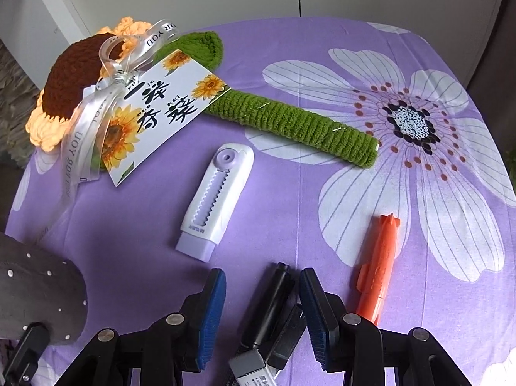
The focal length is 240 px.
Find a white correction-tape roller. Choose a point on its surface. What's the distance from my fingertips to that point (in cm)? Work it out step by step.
Where the fingertips would meet: at (263, 278), depth ≈ 12.9 cm
White correction-tape roller: at (210, 209), depth ≈ 13.3 cm
Ahead = object depth − fingertip depth = 13.3 − 12.9 = 0.4 cm
Right of the fingertips ≈ -3.0 cm
Down from the fingertips ≈ -3.9 cm
Distance = √(ahead² + right² + down²) = √(0.4² + (-3.0)² + (-3.9)²) = 4.9 cm
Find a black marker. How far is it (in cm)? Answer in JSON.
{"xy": [259, 329], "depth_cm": 10.8}
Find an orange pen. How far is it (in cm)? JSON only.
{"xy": [373, 279], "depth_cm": 10.9}
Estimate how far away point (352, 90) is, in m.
0.17
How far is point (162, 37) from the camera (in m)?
0.17
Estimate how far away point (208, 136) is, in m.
0.17
